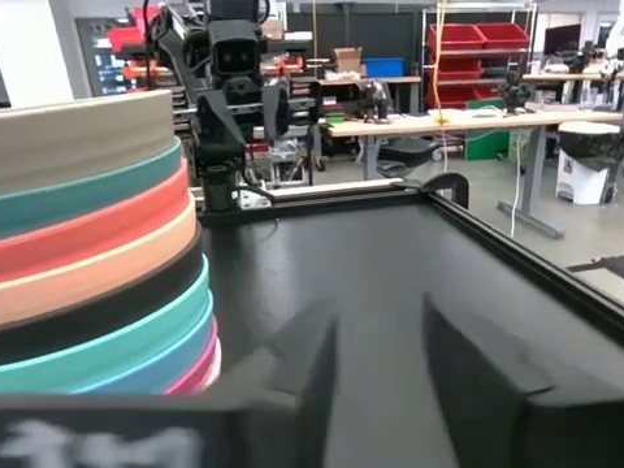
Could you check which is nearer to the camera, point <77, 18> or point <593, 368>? point <593, 368>
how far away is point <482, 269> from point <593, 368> 18.8 centimeters
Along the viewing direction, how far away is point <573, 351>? 34.8 centimeters
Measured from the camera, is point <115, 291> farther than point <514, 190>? nope
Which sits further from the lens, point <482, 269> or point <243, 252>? point <243, 252>
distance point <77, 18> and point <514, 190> 470.9 centimeters
